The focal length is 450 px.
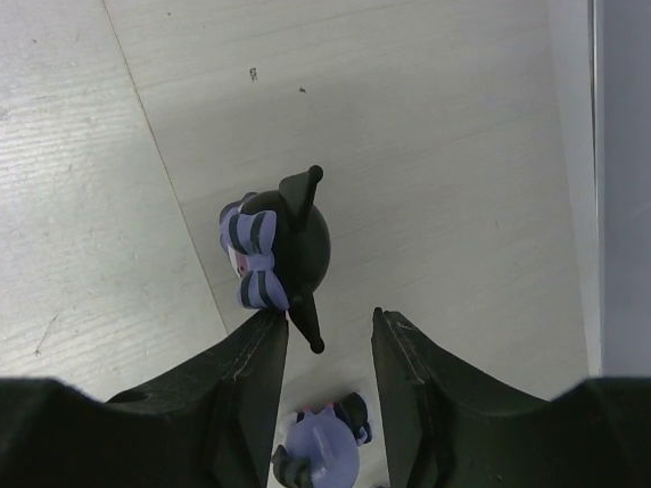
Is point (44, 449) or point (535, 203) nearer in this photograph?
point (44, 449)

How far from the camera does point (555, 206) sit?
0.831ft

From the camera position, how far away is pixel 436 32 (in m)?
0.20

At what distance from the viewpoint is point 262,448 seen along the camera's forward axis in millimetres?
108

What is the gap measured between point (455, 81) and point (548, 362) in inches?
7.10

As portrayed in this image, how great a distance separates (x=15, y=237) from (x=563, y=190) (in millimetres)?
286

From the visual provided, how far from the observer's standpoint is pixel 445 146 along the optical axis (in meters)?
0.21

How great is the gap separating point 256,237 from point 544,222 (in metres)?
0.19

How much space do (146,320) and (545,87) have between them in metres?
0.24

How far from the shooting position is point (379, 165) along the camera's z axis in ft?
0.67

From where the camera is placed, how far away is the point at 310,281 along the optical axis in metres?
0.14

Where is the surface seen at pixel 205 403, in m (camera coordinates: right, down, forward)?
(-0.018, 0.024, 0.068)

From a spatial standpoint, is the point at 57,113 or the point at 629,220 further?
the point at 629,220

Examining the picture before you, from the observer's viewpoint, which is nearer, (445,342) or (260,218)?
(260,218)

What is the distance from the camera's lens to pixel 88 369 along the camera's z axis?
0.752 feet

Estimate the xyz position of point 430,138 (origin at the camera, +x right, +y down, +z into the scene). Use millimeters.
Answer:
(50, -50, 211)

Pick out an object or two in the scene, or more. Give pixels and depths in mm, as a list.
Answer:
- purple figurine (327,438): 183 mm
- striped purple bow (248,232): 135 mm

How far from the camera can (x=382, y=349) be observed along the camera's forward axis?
0.12 metres
